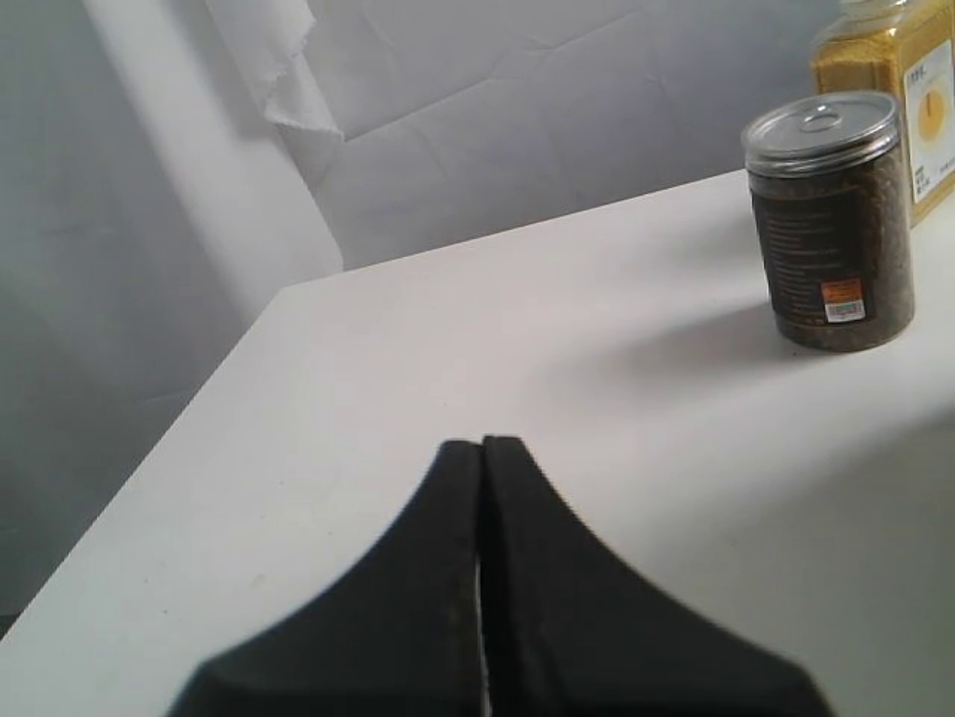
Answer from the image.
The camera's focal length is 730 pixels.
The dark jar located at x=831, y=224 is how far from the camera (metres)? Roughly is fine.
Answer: 0.35m from the camera.
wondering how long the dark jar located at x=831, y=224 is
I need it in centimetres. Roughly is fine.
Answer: It measures roughly 13cm.
